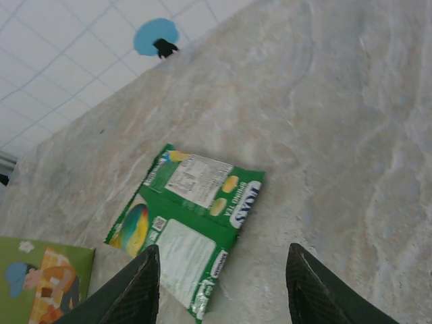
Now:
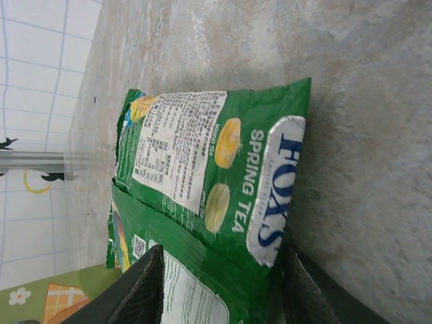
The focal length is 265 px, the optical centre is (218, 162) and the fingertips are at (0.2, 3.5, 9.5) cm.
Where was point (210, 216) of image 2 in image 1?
[213, 209]
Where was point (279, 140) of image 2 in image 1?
[250, 187]
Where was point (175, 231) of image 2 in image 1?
[190, 215]
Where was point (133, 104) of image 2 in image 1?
[170, 152]
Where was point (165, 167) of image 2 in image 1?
[190, 187]
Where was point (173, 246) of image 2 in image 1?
[188, 221]
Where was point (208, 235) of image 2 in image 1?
[211, 216]
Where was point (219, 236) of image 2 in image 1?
[216, 217]
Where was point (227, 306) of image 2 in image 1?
[216, 242]
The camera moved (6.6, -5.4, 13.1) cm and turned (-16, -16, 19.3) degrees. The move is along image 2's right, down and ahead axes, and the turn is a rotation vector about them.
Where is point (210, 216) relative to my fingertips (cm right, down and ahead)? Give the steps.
In image 1: (213, 209)
Lens distortion: small
Without the rotation = (213, 209) rotated by (16, 16, -19.3) degrees = (291, 122)
Disparity in y = 122 - 216 = -94 px
Pixels from centre = 122 - 162 = -40 px
Depth = (focal length * move down - pixels from centre * move ahead) / disparity = (265 * (-5.4) - (-40) * 13.1) / (-94) = (-1431 - (-524)) / (-94) = -907 / (-94) = 9.6 cm
Right of the camera = (x - centre x) * depth / focal length = (210 - 218) * 9.6 / 265 = -0.3 cm
Down from the camera = (y - centre y) * depth / focal length = (216 - 162) * 9.6 / 265 = 2.0 cm
Offset = (right, down, depth) - fingertips = (-0.3, 2.0, 9.6) - (0.2, 3.5, 9.5) = (-0.5, -1.5, 0.1) cm
Would the fingertips close on that exact spot? maybe
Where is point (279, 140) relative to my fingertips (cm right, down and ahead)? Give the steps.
In image 1: (250, 187)
Lens distortion: small
Without the rotation = (250, 187) rotated by (16, 16, -19.3) degrees = (324, 86)
Disparity in y = 86 - 140 = -54 px
Pixels from centre = 86 - 162 = -76 px
Depth = (focal length * move down - pixels from centre * move ahead) / disparity = (265 * (-5.4) - (-76) * 13.1) / (-54) = (-1431 - (-995.6)) / (-54) = -435.4 / (-54) = 8.1 cm
Right of the camera = (x - centre x) * depth / focal length = (279 - 218) * 8.1 / 265 = 1.9 cm
Down from the camera = (y - centre y) * depth / focal length = (140 - 162) * 8.1 / 265 = -0.7 cm
Offset = (right, down, depth) - fingertips = (1.9, -0.7, 8.1) - (0.2, 3.5, 9.5) = (1.7, -4.2, -1.4) cm
Would the fingertips close on that exact spot? no
